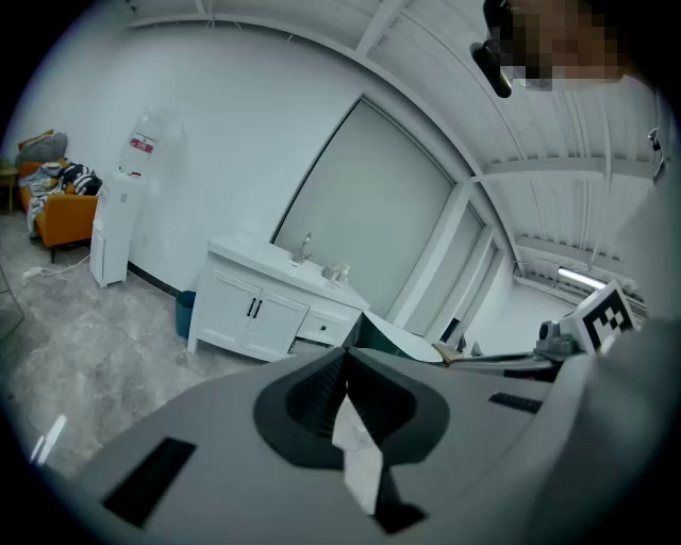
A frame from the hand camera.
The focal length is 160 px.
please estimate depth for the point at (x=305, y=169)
roughly 113cm
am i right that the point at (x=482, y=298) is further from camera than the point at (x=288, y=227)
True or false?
true
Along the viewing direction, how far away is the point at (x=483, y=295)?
roughly 243cm
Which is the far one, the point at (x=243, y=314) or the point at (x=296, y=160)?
the point at (x=296, y=160)
